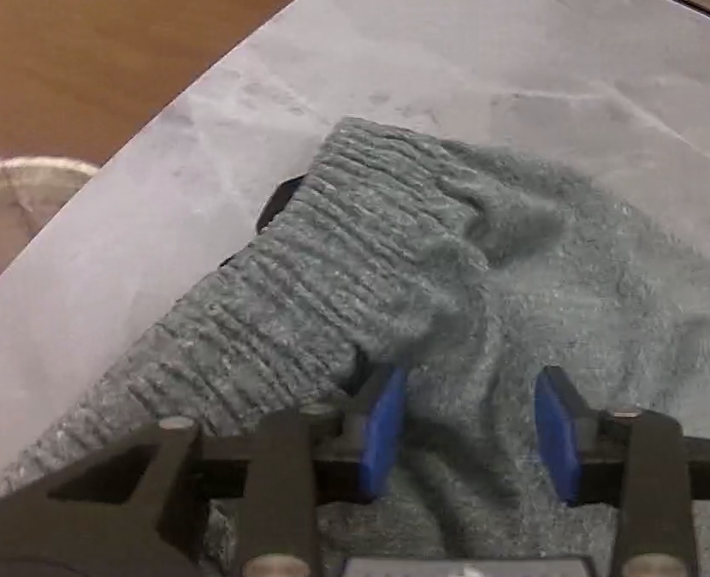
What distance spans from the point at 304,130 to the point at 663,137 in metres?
0.19

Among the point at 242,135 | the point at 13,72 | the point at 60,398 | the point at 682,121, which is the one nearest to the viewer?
the point at 60,398

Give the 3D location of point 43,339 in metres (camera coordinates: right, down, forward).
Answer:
(-0.105, 0.018, 0.196)

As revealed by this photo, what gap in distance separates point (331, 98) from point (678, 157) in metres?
0.18

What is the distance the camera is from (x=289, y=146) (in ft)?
0.87

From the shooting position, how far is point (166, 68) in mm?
1020

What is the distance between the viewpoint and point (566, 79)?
1.090 ft

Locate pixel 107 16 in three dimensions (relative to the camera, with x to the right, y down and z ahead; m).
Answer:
(-0.503, -0.510, 1.109)

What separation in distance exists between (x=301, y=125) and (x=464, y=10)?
160 mm

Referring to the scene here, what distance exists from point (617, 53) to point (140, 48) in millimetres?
925

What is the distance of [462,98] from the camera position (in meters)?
0.31

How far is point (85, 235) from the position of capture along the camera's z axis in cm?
22.3

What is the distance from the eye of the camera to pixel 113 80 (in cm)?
98.6

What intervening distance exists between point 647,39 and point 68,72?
95.4 cm

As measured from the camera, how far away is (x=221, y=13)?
3.754 feet

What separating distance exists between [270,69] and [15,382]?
0.616 feet

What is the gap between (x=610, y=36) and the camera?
0.37 meters

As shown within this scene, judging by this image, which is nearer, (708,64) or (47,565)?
(47,565)

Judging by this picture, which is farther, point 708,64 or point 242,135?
point 708,64

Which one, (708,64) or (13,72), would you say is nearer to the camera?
(708,64)

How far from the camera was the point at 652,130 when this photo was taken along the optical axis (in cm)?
31.5

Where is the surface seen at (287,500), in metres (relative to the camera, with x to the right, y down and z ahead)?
(-0.009, 0.027, 0.079)

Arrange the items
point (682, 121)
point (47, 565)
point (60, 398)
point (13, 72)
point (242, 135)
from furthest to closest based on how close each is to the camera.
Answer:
point (13, 72) → point (682, 121) → point (242, 135) → point (60, 398) → point (47, 565)
